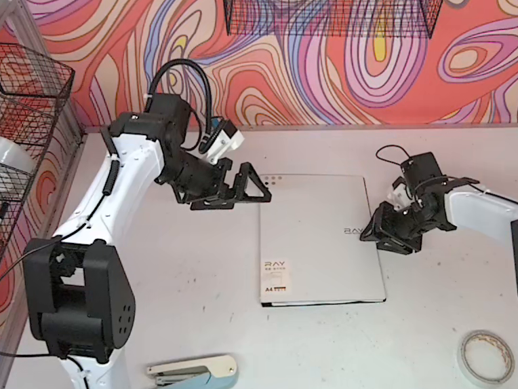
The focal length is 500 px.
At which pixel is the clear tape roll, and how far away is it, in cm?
(466, 371), 84.6 cm
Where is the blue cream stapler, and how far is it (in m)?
(186, 381), 0.822 m
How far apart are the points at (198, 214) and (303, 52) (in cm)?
43.3
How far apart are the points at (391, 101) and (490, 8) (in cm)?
30.1
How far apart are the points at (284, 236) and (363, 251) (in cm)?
16.4
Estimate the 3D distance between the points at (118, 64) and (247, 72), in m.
0.292
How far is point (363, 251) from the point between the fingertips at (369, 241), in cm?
2.4
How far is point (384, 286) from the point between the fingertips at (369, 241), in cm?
10.1
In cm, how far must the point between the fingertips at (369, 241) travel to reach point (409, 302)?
14.4
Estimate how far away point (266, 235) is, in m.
1.027
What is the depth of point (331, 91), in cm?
120.8
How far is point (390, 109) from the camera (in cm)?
124.3
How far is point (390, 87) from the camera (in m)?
1.200
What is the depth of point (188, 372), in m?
0.834
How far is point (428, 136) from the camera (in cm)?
124.3
